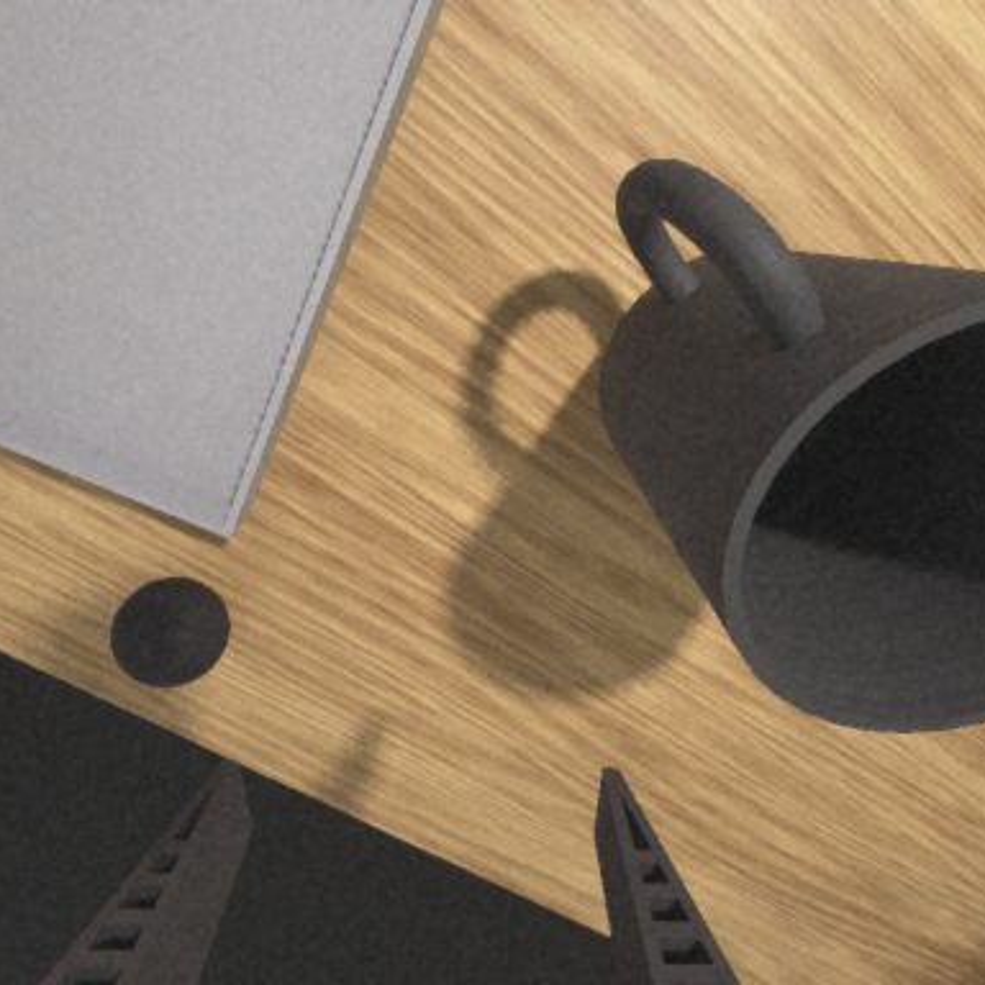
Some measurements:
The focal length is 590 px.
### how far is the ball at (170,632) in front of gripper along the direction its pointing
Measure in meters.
Looks like 0.086 m.

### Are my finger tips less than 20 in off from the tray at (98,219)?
yes

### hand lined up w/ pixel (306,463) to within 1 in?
no

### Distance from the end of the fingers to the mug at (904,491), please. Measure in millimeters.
approx 151 mm

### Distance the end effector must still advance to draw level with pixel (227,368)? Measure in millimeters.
I'd say 118 mm.

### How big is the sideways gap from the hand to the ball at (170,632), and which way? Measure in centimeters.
9.4 cm to the left, roughly.

